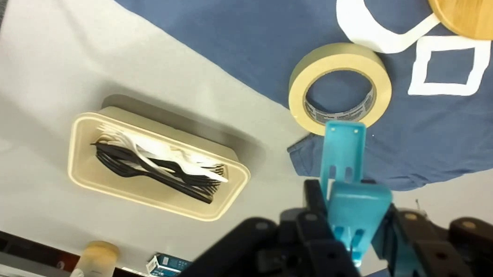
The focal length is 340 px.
Is the blue clip nearer to the camera than the cutlery tray, or the other way round? the blue clip
Compute the depth of the tape roll in camera coordinates. Report lengths in m. Roughly is fine. 0.38m
If you stretched a string from the blue clip at (359, 204) straight to the tape roll at (297, 89), how long would it be (m)? Roughly is fine. 0.26m
Could you tell me how long the cutlery tray is in the real world (m)? Roughly is fine. 0.23m
